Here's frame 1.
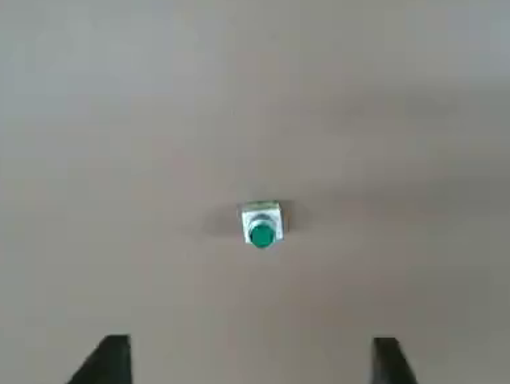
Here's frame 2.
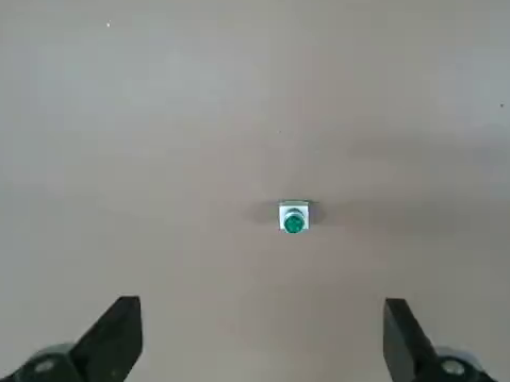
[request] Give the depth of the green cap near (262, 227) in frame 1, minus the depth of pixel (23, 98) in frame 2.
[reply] -4 inches
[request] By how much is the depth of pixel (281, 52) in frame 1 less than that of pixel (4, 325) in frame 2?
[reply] 6 inches
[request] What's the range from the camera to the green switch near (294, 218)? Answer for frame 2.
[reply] about 21 inches
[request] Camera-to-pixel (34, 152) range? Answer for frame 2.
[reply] about 24 inches
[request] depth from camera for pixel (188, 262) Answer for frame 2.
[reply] about 24 inches
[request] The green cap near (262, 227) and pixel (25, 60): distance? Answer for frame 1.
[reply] about 11 inches
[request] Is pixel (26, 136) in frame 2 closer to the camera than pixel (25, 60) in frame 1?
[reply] no
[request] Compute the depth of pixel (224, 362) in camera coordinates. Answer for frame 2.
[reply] about 25 inches
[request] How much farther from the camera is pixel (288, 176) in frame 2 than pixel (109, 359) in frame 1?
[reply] 17 inches
